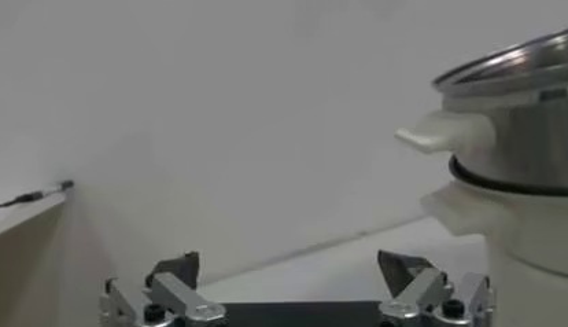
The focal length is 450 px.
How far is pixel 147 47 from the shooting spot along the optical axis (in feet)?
2.14

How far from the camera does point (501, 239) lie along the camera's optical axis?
1.057 ft

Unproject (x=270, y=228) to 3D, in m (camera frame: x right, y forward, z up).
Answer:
(-0.021, 0.701, -0.100)

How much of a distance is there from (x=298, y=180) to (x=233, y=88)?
0.552 feet

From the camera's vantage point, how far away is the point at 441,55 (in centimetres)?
65.5

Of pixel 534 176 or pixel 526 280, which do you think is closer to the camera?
pixel 534 176

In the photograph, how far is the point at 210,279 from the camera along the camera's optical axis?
714 millimetres

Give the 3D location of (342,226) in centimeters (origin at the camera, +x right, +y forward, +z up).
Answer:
(8.9, 70.0, -9.5)

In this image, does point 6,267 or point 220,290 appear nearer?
point 220,290

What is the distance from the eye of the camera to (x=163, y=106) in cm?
66.8

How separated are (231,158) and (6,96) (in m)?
0.36

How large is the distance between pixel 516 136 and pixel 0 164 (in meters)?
0.71

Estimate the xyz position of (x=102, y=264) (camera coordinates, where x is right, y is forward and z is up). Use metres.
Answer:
(-0.293, 0.714, -0.161)

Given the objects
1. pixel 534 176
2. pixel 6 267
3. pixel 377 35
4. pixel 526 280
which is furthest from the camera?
pixel 6 267

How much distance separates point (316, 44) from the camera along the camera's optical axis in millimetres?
651

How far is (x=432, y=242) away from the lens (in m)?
0.60

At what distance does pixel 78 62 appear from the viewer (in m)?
0.66

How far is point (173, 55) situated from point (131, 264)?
1.099 ft

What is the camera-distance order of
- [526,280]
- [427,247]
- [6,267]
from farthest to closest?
[6,267]
[427,247]
[526,280]

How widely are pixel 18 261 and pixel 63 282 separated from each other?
81 mm

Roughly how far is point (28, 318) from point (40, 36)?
0.46 m

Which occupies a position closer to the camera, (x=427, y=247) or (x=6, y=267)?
(x=427, y=247)

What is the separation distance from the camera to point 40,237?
70.6 centimetres
